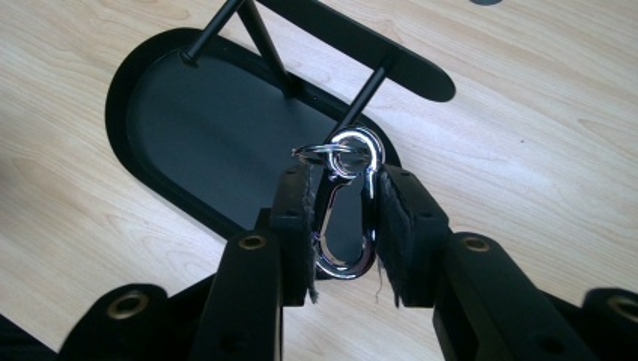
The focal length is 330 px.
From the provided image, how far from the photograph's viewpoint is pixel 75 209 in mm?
332

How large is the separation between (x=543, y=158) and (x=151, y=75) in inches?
15.10

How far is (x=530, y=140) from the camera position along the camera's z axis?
291 mm

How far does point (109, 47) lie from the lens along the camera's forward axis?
34.7cm

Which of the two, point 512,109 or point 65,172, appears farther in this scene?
point 65,172

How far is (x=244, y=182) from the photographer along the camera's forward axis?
12.38 inches

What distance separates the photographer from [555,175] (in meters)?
0.285

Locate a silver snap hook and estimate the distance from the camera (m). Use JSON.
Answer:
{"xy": [345, 226], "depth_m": 0.299}

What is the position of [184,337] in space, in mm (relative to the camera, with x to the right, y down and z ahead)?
(-26, 30, 62)

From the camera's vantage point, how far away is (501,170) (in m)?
0.291

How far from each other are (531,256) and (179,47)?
38.3cm

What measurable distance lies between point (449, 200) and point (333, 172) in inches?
8.54

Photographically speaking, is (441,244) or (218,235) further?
(218,235)

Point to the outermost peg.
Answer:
(364, 95)

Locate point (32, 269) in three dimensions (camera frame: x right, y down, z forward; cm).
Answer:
(-29.1, 9.1, 33.1)

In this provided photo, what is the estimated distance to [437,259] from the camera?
76 mm

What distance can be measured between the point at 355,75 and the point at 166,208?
22.6 centimetres

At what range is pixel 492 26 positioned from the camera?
0.999 feet
